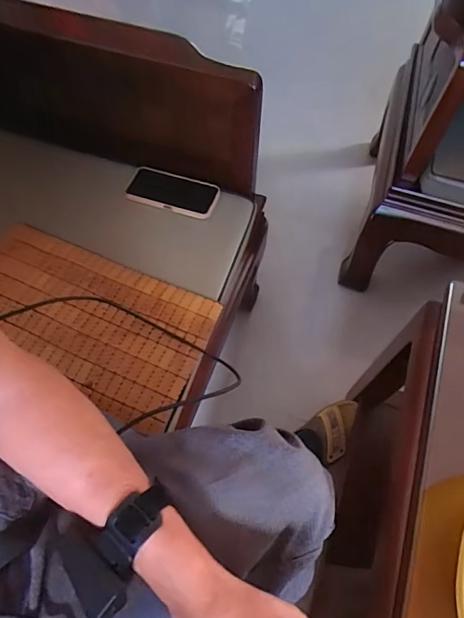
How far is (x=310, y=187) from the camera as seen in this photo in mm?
1439

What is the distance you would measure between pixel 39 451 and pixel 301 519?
0.242 m

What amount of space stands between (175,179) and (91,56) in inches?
10.01

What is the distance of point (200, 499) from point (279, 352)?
3.943 ft

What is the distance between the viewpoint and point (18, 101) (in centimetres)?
87.0

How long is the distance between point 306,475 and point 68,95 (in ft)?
2.672

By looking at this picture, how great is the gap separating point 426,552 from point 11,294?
67.9cm

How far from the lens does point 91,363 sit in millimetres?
620

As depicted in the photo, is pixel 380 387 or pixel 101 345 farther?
pixel 380 387

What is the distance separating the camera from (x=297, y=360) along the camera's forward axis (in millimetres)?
1560

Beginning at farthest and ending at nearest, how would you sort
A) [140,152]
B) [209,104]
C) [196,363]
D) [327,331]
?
[327,331]
[140,152]
[209,104]
[196,363]

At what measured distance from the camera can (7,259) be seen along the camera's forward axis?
707mm

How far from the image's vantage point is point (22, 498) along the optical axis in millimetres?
391

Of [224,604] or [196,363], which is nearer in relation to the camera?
[224,604]

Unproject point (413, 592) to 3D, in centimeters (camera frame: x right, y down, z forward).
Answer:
(21.0, 32.8, 49.8)

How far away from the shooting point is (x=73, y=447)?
0.371 meters

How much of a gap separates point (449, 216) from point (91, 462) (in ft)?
2.841

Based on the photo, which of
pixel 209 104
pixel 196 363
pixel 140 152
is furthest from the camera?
pixel 140 152

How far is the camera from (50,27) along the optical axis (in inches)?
30.56

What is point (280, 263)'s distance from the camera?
1.549 m

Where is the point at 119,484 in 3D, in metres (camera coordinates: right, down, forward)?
(-0.095, 0.148, 0.362)

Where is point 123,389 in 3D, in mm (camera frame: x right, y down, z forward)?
(-153, 112, 604)
